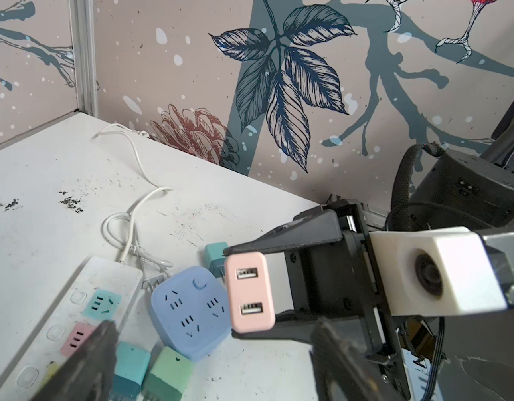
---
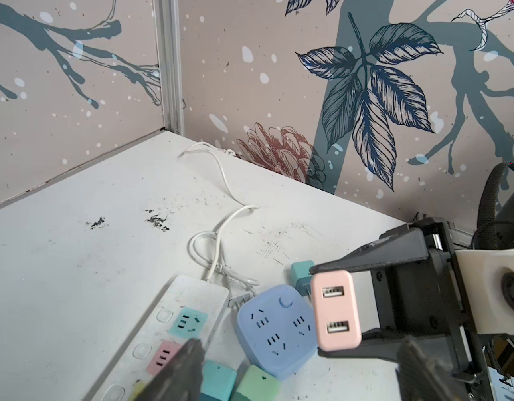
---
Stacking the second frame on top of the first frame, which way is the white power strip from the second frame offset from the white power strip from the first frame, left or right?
right

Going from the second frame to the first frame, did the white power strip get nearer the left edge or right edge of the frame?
left edge

